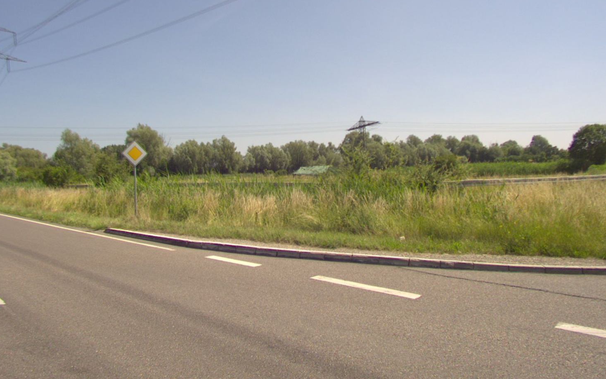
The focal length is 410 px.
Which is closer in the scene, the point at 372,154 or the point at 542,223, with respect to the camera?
the point at 542,223

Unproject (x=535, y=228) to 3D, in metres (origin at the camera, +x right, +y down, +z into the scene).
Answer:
(4.26, 0.69, 8.01)

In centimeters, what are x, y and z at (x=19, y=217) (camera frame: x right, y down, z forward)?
(-1315, 128, 1812)

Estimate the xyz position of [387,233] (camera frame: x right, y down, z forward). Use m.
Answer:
(1.92, 0.96, 9.64)

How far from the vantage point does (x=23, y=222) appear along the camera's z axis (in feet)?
52.9

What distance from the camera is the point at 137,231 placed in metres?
11.3

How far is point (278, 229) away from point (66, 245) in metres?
5.31

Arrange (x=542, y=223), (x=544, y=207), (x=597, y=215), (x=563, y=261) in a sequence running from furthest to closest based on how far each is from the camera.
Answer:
(x=544, y=207) > (x=597, y=215) > (x=542, y=223) > (x=563, y=261)

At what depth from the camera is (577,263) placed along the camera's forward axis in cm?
696

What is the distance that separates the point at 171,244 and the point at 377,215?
494cm

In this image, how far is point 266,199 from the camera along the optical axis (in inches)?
538

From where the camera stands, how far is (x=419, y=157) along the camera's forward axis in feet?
67.1

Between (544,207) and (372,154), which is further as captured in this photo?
(372,154)

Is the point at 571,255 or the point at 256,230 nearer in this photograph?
the point at 571,255

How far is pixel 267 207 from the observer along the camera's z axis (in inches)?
497

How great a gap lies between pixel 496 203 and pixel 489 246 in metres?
3.57

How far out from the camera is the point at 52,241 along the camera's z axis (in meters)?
10.3

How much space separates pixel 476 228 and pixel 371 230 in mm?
2185

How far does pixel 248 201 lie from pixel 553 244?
732 centimetres

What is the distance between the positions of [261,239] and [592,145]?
74.0m

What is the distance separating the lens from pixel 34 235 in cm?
1175

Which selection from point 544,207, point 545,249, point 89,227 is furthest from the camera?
point 89,227

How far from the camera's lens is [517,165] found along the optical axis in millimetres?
74032
